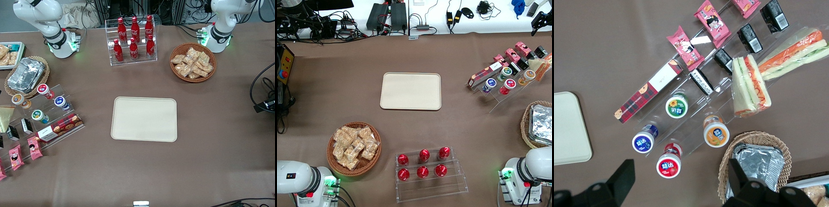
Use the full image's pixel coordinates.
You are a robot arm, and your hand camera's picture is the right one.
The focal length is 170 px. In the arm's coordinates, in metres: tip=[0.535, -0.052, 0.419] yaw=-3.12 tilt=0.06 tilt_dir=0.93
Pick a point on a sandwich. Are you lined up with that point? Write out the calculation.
Sandwich: pixel (794, 49)
Going straight down, the gripper lands at: (695, 97)
Offset right in the image ~ 0.206 m
Offset up in the image ~ 0.125 m
Image right, in the arm's axes = (cos(yaw), sin(yaw)) = (cos(-3.12), sin(-3.12)) = (-1.000, -0.022)
Image up, in the arm's axes = (-sin(yaw), cos(yaw)) = (0.022, -1.000)
Move = offset right * image right + offset up * image up = 0.206 * (-1.000, -0.022) + 0.125 * (0.022, -1.000) = (-0.203, -0.130) m
Goal = tip + move = (0.535, -0.052) + (-0.203, -0.130) = (0.332, -0.182) m
Distance to move = sqrt((-0.203)**2 + (-0.130)**2) = 0.241 m
Lined up (within 0.02 m)? 0.241 >= 0.02, so no
